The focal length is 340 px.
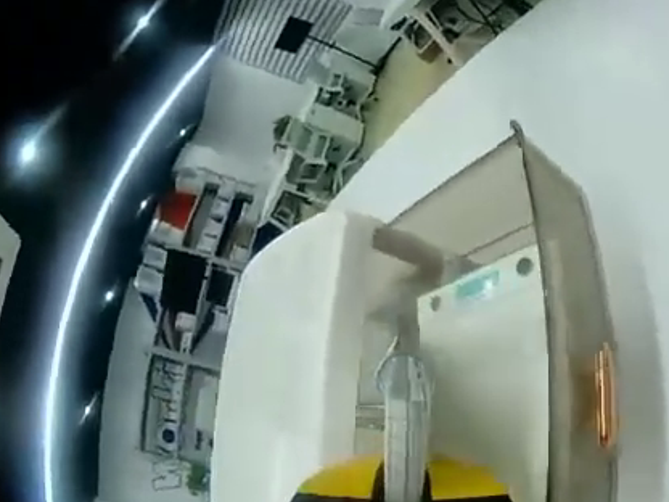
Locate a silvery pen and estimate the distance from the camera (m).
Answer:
(402,438), 0.083 m

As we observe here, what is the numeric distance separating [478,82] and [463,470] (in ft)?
2.071

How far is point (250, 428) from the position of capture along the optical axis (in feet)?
0.662

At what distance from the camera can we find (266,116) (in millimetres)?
5253

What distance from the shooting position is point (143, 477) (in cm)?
356.0

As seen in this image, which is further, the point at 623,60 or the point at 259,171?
the point at 259,171

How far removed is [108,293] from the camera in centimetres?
406.9

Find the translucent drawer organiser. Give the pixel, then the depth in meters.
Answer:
[574,357], 0.084 meters

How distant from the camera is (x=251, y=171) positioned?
5900 millimetres

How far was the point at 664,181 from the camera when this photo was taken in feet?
0.615

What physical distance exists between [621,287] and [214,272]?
3009 millimetres

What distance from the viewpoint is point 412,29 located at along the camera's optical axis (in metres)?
1.962

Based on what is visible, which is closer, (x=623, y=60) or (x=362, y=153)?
(x=623, y=60)

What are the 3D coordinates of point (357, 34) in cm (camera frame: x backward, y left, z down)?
(-405.7, -16.3, -304.1)

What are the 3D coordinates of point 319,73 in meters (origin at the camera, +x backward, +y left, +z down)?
(-4.217, 0.309, -2.438)

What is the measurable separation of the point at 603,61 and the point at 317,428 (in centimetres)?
48.7

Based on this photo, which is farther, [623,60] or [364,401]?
[623,60]

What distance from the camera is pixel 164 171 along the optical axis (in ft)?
16.326

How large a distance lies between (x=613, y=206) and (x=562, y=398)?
0.878 feet
